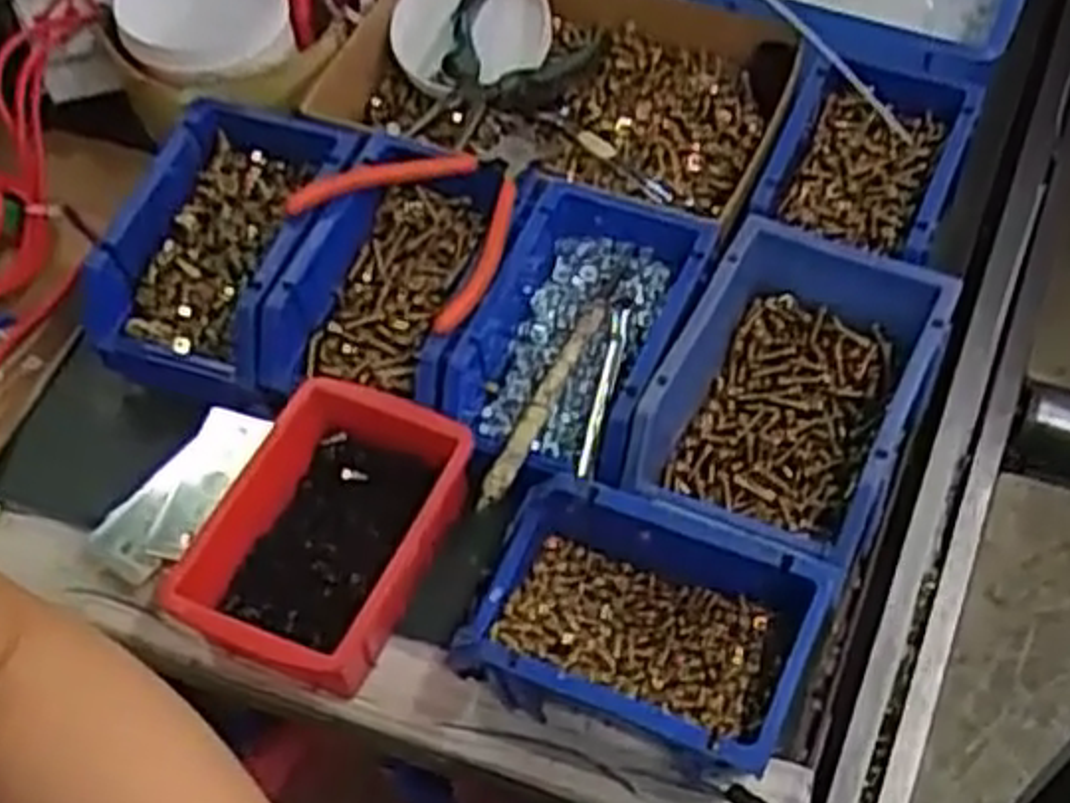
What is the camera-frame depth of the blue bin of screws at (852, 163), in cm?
68.8
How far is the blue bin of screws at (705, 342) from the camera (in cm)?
62.2
